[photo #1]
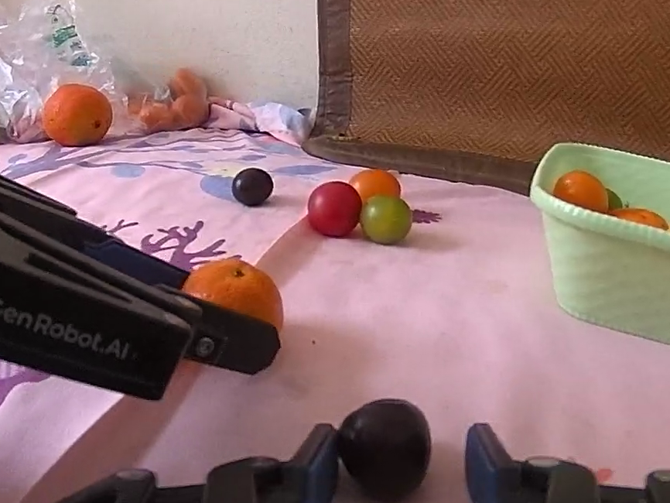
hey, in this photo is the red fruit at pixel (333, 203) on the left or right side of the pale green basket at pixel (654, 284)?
left
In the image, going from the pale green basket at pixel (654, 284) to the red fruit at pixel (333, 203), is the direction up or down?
up
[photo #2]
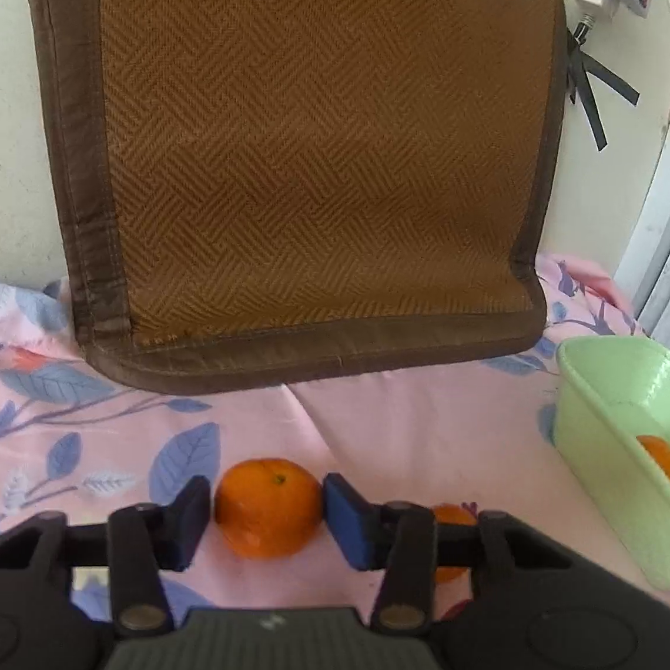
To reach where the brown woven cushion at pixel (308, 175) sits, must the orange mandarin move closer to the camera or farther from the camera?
farther
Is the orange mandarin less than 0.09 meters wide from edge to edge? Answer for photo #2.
yes
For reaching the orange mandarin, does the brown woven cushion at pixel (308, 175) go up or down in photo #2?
down
